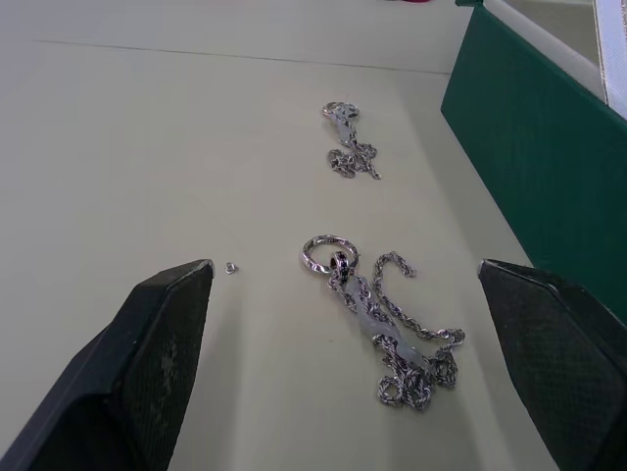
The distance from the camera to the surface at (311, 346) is 11.5 cm.
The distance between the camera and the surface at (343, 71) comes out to 26.2 cm.
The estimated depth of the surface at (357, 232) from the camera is 15.2 cm.
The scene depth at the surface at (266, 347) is 11.4 cm.
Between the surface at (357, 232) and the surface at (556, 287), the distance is 8.5 cm.
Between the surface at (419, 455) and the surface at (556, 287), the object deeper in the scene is the surface at (419, 455).
